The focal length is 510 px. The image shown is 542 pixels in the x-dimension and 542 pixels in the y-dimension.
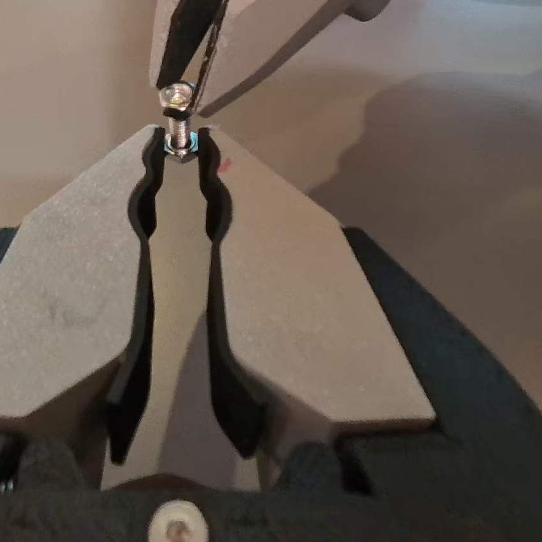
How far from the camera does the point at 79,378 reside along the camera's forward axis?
0.07m

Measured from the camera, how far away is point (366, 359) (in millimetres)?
78

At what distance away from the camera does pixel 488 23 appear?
0.29m

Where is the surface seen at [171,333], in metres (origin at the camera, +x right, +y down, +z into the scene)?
(-0.039, 0.021, 0.193)

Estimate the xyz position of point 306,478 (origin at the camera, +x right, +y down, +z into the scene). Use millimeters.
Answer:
(3, 22, 64)

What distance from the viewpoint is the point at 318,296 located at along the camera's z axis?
0.09 metres

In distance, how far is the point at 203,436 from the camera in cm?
18.1

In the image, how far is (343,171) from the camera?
0.23m

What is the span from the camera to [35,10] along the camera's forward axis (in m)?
0.26

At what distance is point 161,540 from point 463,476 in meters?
0.04

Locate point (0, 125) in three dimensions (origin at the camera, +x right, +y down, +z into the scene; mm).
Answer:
(-132, -71, 222)

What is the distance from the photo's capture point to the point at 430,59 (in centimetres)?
27.3

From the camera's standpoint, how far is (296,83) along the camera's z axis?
0.26m
